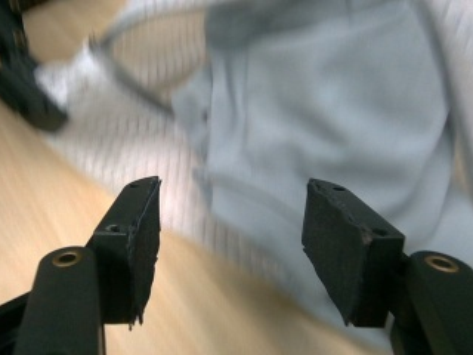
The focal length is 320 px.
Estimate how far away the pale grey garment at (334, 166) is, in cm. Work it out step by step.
True size: about 14.1 cm
Edge pixels: (211, 206), (449, 129)
Apparent size = sqrt((449 - 211)^2 + (206 - 129)^2) = 250 px
Distance = focal length * true size / apparent size = 320 * 14.1 / 250 = 18.0 cm
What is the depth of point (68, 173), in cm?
20.1
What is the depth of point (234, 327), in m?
0.150
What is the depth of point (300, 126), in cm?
18.9
